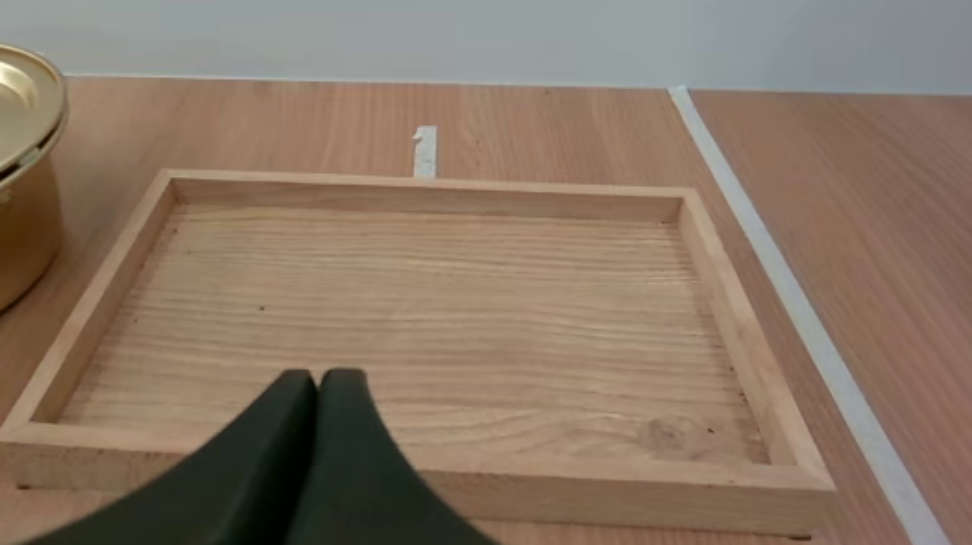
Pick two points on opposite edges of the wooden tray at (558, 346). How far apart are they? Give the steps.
True size: about 26.0 cm
Edges: (66, 324), (776, 364)
Apparent size = sqrt((776 - 66)^2 + (364 - 324)^2) = 711 px
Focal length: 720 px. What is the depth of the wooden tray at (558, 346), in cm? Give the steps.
Depth = focal length * true size / apparent size = 720 * 26.0 / 711 = 26.3 cm
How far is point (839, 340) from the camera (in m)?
0.292
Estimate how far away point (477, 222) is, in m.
0.342
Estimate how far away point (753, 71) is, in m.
0.465
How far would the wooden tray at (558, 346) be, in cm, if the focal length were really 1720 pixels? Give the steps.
Depth = focal length * true size / apparent size = 1720 * 26.0 / 711 = 62.9 cm
